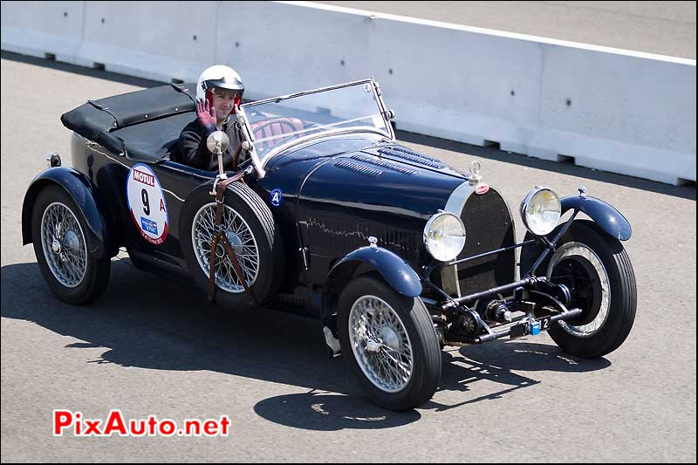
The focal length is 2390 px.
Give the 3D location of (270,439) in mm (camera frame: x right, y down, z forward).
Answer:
(-390, 1033, 11953)

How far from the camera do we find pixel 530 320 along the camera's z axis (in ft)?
42.4

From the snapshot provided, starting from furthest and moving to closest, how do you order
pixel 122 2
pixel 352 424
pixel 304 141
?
pixel 122 2
pixel 304 141
pixel 352 424

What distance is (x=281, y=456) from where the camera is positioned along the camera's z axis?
11547 mm

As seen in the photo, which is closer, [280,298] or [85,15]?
[280,298]

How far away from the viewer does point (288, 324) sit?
15.3 m

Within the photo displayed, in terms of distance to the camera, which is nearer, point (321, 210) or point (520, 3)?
point (321, 210)

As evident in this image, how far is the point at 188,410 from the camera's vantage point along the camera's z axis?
41.7 ft

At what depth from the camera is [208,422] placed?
12.4 m

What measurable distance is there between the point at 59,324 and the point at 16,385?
1994mm

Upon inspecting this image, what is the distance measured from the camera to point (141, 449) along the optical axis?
11773mm

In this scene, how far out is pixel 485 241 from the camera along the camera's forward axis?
13430 millimetres

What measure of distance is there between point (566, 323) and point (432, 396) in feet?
6.14

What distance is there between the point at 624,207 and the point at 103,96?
28.4 ft

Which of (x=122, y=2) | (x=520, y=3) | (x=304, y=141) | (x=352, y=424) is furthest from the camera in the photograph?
(x=520, y=3)

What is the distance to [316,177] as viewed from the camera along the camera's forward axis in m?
13.9

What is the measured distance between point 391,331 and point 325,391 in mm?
849

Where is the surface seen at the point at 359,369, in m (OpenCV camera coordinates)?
(0.06, 0.73, 12.75)

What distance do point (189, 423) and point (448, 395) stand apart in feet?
4.85

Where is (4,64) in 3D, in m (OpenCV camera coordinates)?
(-4.38, -2.13, 30.45)

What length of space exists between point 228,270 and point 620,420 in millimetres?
3035

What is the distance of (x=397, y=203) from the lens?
13.2 m
